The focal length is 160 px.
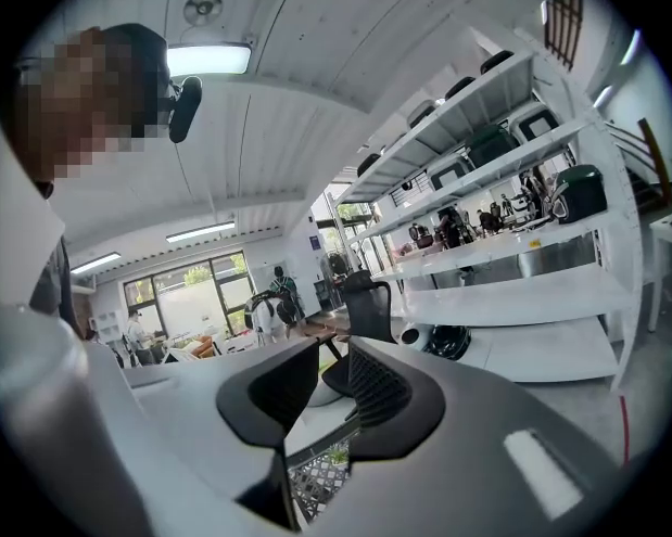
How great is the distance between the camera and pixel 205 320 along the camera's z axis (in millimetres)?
3477

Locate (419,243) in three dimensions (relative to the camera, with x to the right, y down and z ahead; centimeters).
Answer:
(157.5, -45.8, 286.2)

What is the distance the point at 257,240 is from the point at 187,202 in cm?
243.8

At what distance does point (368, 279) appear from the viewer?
4.446ft

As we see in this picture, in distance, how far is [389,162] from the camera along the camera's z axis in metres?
1.062

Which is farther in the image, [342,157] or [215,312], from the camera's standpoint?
[215,312]

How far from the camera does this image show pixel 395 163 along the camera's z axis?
110.5 cm

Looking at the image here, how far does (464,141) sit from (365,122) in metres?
1.153

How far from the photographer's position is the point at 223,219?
9.285 ft

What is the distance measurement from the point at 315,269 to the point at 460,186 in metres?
4.406

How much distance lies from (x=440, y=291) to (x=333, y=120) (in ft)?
7.453

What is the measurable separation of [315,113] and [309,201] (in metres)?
1.745

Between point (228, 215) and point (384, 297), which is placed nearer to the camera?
point (384, 297)

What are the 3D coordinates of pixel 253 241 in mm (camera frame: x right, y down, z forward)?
(-2285, -734, 4200)

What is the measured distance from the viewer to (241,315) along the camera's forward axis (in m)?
4.032

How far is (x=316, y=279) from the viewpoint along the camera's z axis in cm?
479.4

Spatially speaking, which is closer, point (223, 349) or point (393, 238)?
point (223, 349)

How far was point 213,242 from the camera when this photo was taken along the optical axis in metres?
3.574

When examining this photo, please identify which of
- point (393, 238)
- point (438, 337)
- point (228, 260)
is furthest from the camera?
point (393, 238)

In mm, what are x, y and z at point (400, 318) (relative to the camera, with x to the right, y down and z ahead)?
(562, 444, 1365)

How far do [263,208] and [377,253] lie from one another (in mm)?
4544

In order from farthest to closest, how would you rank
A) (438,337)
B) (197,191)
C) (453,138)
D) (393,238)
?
(393,238), (197,191), (438,337), (453,138)

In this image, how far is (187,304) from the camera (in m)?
3.316
